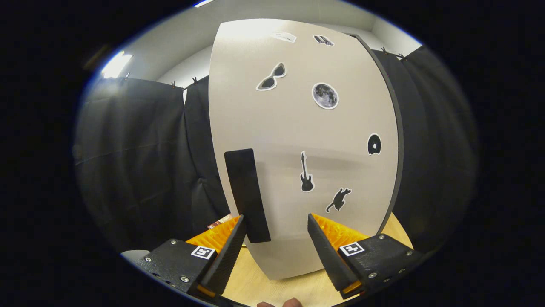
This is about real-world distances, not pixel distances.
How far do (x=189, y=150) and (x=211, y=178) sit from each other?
29.9cm

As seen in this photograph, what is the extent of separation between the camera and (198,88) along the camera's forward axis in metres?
0.83

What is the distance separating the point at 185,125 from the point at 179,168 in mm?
381

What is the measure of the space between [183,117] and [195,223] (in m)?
0.94

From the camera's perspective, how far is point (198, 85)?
0.83 m

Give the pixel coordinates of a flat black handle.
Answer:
(247, 194)

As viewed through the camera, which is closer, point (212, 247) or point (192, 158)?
point (212, 247)

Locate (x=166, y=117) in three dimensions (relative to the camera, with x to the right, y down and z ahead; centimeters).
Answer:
(-83.9, -36.3, 76.8)

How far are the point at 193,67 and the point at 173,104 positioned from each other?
0.48 meters

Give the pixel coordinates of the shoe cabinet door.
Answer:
[298,140]

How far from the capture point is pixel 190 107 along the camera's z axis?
86.4cm

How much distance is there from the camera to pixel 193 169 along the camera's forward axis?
35.80 inches

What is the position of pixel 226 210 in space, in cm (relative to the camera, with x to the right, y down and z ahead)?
(-37.3, 43.7, 92.7)

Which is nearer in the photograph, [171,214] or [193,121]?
[171,214]

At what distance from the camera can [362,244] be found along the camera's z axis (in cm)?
6.5

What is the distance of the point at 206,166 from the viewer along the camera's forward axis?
2.957 feet

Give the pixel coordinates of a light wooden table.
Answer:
(276, 290)

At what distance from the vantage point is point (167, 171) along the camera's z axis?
29.61 inches

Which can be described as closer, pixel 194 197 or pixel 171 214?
pixel 171 214

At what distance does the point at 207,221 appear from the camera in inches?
34.36
